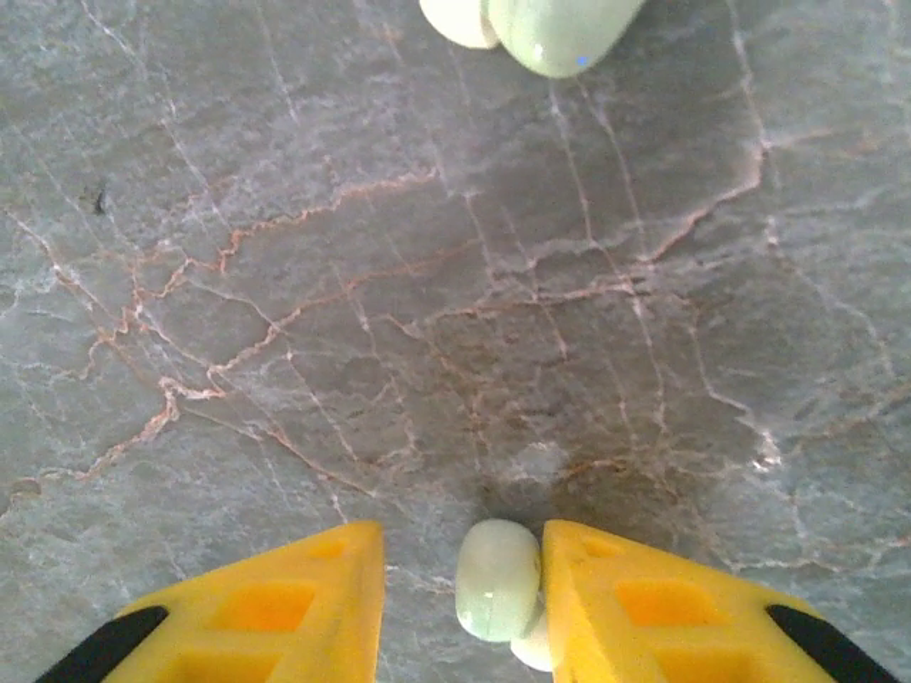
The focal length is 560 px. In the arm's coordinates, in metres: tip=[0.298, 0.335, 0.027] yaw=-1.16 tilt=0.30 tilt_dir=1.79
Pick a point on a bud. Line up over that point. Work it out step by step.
Bud: at (498, 576)
Going straight down, the gripper lands at: (463, 546)
Gap right in the image ~ 0.006 m
Gap up in the image ~ -0.001 m
Image right, in the arm's axes = (cos(yaw), sin(yaw)) = (cos(-1.16), sin(-1.16)) = (0.399, -0.917)
Image up, in the arm's axes = (-sin(yaw), cos(yaw)) = (0.917, 0.399)
Move = gap right * image right + gap up * image up = 0.006 * (0.399, -0.917) + (-0.001) * (0.917, 0.399) = (0.001, -0.006) m
New position = tip + move = (0.298, 0.335) + (0.001, -0.006) = (0.299, 0.329) m
Distance to move = sqrt(0.001**2 + (-0.006)**2) = 0.006 m
Lined up already (within 0.02 m)? 0.006 < 0.02, so yes
